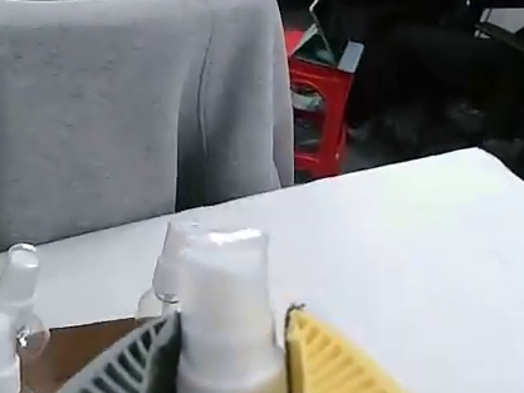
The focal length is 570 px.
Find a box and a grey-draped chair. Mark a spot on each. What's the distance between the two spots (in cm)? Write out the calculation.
Box: at (81, 345), depth ≈ 38.9 cm
Grey-draped chair: at (55, 94), depth ≈ 48.4 cm
Difference across the image ≈ 19.7 cm
Depth difference = 48.4 - 38.9 = 9.5 cm
Distance = sqrt(difference across the image^2 + depth difference^2) = sqrt(19.7^2 + 9.5^2) = 21.9 cm
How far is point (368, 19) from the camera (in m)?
1.956
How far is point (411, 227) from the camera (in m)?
0.600
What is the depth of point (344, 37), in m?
1.860
